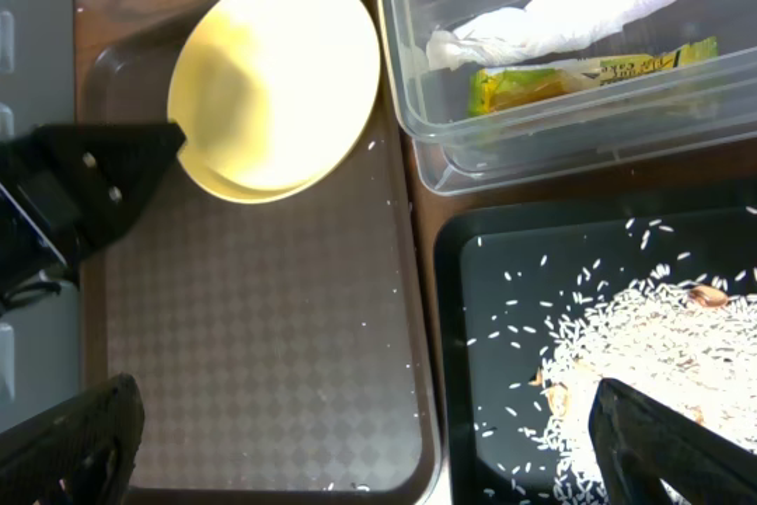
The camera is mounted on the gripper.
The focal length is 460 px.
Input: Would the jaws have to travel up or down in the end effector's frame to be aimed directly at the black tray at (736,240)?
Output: Move down.
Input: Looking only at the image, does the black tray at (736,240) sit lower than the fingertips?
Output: No.
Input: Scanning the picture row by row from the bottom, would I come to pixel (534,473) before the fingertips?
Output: Yes.
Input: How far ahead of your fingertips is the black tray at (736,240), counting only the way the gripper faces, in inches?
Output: Looks like 6.1 inches.
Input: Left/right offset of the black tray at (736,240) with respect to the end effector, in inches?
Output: From here, 8.0 inches to the right.
